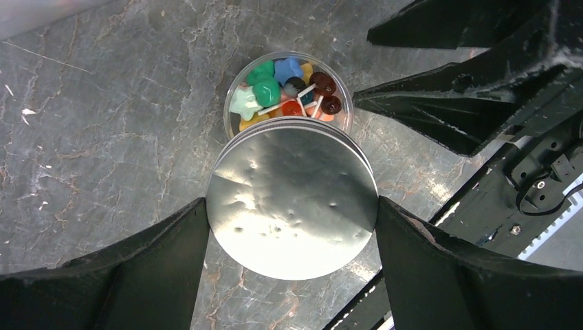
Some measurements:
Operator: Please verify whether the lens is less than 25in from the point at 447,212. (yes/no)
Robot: yes
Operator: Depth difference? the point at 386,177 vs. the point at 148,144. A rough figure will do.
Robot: 2in
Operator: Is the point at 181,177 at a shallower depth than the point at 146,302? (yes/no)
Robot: no
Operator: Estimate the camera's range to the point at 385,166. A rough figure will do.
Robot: 11in
